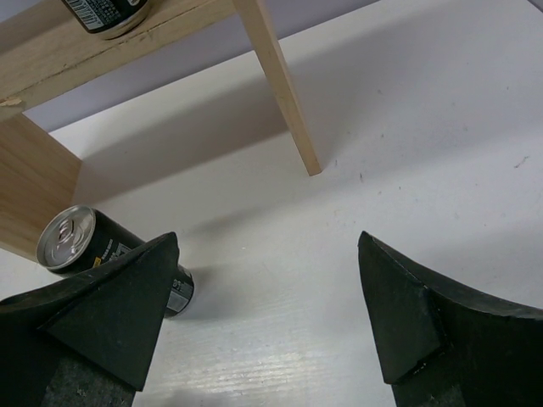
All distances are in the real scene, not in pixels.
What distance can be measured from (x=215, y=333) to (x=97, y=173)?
35.6 cm

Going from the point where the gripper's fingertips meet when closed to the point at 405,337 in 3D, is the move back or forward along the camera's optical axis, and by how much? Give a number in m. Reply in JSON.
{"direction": "back", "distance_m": 0.057}

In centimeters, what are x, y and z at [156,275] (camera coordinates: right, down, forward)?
(-4.6, 2.8, 12.6)

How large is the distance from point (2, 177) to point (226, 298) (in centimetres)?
33.6

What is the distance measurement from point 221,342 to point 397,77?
0.377 meters

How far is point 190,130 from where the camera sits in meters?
0.511

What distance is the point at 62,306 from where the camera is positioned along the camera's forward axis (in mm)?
74

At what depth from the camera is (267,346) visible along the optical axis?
303 millimetres

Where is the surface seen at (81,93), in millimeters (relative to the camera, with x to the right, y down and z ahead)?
(-368, -202, 615)

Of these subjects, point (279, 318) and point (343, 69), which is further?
point (343, 69)

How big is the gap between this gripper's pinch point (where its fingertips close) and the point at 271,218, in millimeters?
226

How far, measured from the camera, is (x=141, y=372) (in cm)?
11.3

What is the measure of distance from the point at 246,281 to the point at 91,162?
1.254 ft

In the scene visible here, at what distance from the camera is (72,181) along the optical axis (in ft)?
1.752

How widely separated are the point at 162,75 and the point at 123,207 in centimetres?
27.0

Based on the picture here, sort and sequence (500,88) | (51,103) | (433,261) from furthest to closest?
(51,103)
(500,88)
(433,261)

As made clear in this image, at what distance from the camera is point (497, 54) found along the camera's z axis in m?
0.392

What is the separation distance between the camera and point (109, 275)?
9.5 cm

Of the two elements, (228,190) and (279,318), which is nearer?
(279,318)

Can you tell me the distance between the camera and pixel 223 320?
1.084 ft

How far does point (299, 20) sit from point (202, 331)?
0.497 meters

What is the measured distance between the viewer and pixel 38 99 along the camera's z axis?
0.258m

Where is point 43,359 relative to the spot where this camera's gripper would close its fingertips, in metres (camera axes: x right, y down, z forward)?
(-0.043, 0.014, -0.082)

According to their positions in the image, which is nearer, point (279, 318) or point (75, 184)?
point (279, 318)

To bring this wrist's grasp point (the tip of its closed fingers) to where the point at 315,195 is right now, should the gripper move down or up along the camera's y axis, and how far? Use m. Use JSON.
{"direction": "up", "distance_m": 0.026}

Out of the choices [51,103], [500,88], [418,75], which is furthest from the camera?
[51,103]

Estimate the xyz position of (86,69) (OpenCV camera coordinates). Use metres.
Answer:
(-0.143, -0.098, 0.246)
